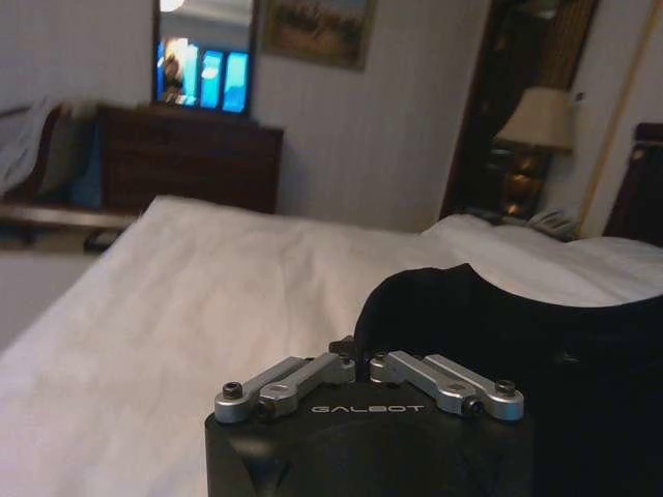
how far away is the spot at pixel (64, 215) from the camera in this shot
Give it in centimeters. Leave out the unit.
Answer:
133.7
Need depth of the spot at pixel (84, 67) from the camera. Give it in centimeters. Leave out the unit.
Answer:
278.5
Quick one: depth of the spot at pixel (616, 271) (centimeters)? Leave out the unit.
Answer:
113.6
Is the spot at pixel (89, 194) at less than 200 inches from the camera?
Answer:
yes
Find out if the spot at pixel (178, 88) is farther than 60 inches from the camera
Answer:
yes
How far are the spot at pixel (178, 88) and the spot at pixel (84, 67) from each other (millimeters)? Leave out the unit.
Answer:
620
